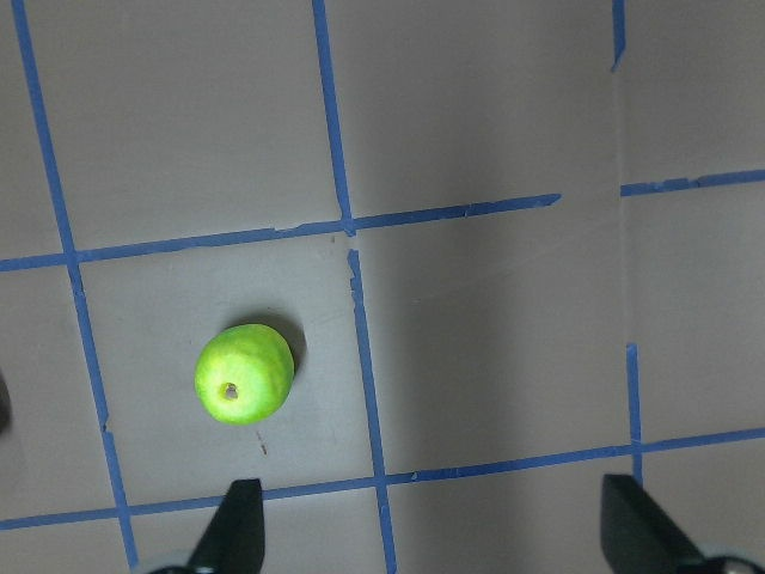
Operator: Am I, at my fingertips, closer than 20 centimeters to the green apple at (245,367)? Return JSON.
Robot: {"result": false}
